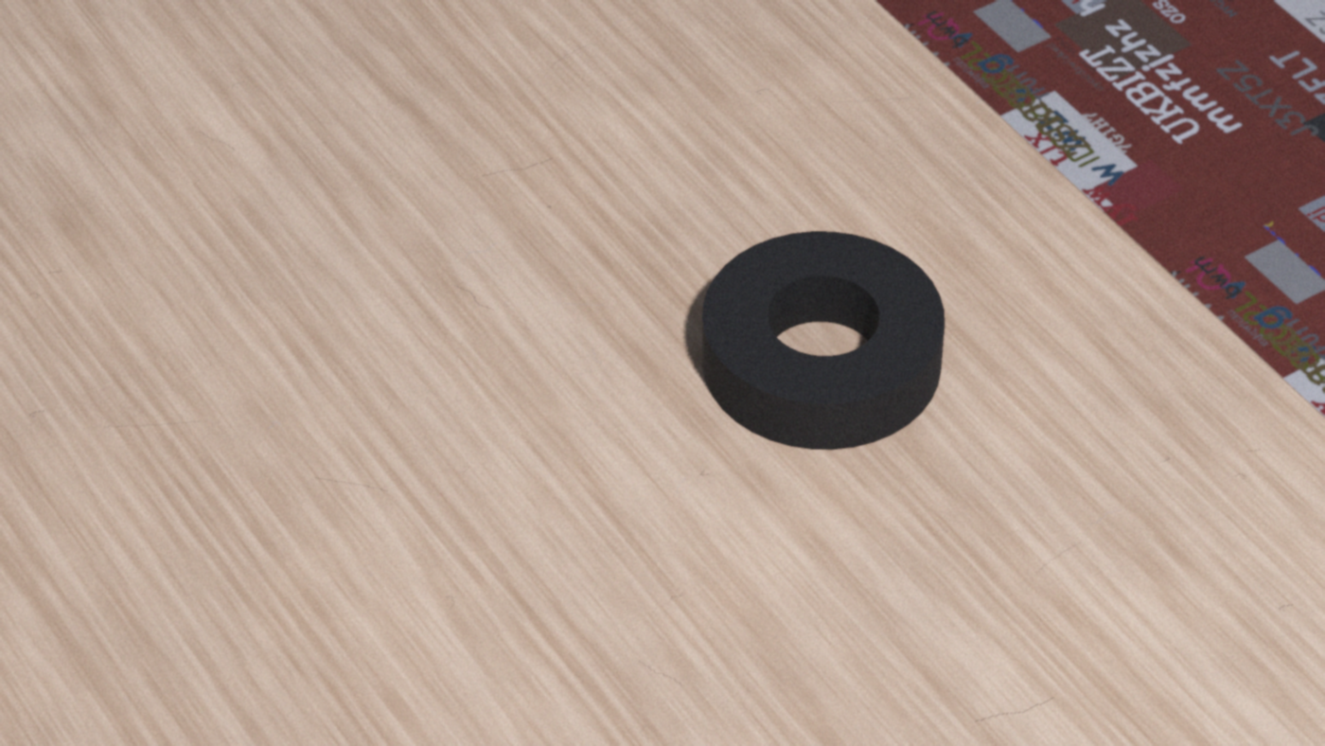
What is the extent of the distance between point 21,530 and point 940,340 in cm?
26.2

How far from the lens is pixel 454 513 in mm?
935

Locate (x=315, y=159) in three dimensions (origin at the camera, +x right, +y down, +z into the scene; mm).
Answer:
(-106, -65, 1034)

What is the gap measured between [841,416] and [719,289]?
0.06m

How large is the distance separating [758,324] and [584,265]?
69mm

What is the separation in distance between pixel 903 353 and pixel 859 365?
0.52 inches

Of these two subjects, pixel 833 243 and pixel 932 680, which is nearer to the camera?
pixel 932 680

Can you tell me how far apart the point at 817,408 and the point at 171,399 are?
185mm

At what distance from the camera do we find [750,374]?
945 mm

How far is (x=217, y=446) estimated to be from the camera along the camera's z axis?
3.125ft

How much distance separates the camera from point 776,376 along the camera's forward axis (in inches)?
37.17

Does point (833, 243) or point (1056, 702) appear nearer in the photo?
point (1056, 702)

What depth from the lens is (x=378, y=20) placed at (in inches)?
42.50

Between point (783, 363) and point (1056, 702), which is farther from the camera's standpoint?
point (783, 363)

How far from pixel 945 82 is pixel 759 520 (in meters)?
0.19

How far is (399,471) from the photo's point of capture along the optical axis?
945mm

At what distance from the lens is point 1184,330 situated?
38.67 inches

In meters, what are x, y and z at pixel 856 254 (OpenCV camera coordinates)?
(0.056, -0.034, 0.978)

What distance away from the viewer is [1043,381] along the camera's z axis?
3.177 feet

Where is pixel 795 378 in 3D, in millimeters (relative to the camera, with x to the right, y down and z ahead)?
(37, 1, 944)

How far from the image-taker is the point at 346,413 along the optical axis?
96.1 cm
